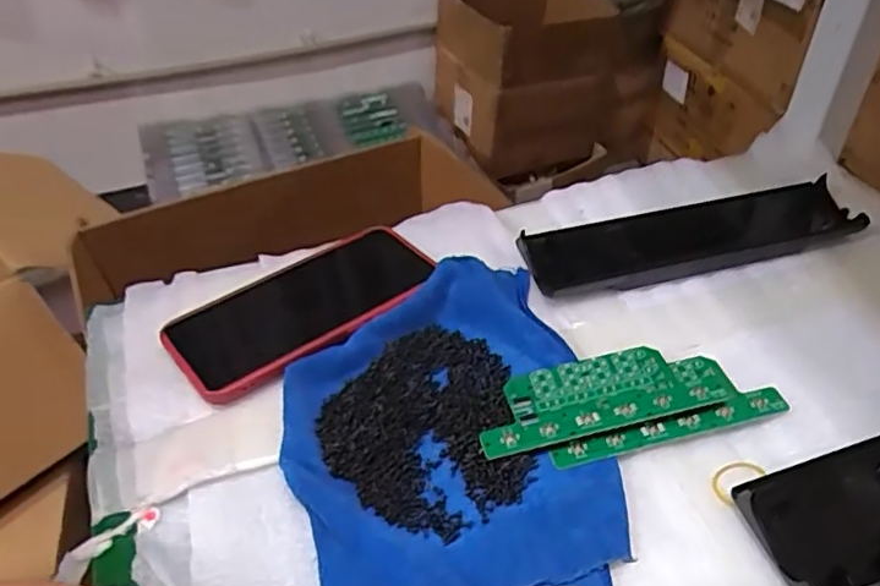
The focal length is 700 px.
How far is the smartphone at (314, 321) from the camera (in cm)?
44.2
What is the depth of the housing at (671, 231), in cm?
50.0
